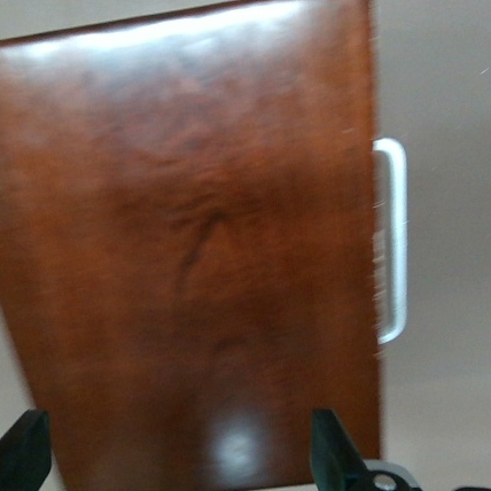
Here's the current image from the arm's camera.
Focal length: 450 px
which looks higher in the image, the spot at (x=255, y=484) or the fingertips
the fingertips

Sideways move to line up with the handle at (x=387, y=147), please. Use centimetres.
right: 19.7 centimetres

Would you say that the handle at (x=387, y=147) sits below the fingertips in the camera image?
no

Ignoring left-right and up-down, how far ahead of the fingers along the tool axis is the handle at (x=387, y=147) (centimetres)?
31.5 centimetres

